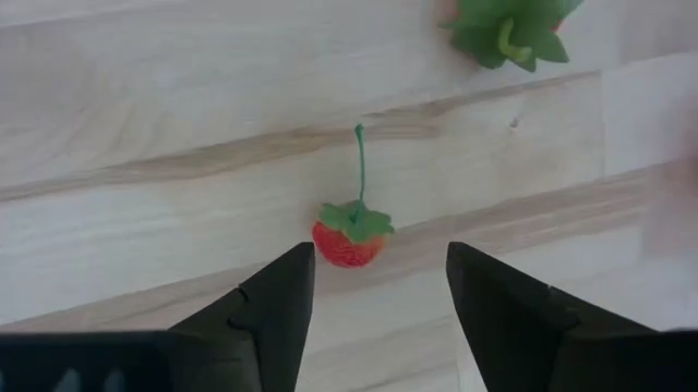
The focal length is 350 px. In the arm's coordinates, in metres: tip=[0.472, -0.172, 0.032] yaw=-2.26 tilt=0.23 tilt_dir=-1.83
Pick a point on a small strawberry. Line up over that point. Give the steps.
Small strawberry: pixel (349, 233)
Going straight down, the gripper lands at: (369, 239)
Offset right in the picture ≈ -0.008 m
Offset up in the picture ≈ 0.003 m
Picture right, in the arm's axes = (cos(yaw), sin(yaw)) = (cos(-2.26), sin(-2.26)) = (-0.636, -0.772)
Picture up, in the arm's axes = (-sin(yaw), cos(yaw)) = (0.772, -0.636)
Move = offset right · picture right + offset up · picture up = -0.008 · (-0.636, -0.772) + 0.003 · (0.772, -0.636) = (0.007, 0.004) m
Target = tip + move = (0.472, -0.172) + (0.007, 0.004) = (0.479, -0.168) m
Length of the move = √(0.007² + 0.004²) = 0.008 m
Lined up before the move (within 0.02 m)? 0.008 < 0.02, so yes
